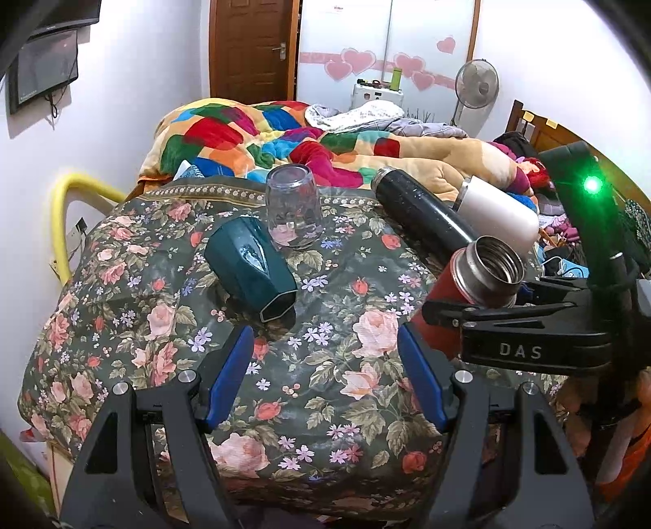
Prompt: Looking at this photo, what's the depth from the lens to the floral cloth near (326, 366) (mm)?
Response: about 207 millimetres

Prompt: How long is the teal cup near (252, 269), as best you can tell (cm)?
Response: about 10.5 centimetres

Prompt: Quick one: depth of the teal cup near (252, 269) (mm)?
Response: about 205 millimetres

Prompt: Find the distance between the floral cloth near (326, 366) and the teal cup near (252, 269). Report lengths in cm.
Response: about 10.6 centimetres

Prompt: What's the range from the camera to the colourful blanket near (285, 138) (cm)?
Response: about 75.2 centimetres

